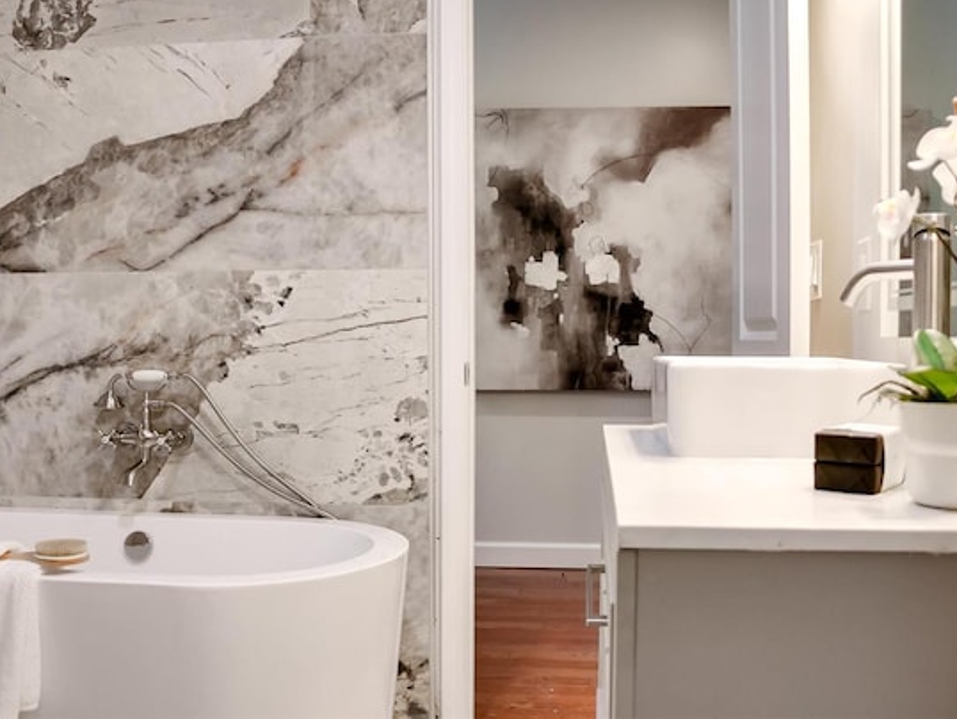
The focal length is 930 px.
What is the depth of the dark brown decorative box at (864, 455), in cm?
88.8
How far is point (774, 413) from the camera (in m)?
1.138
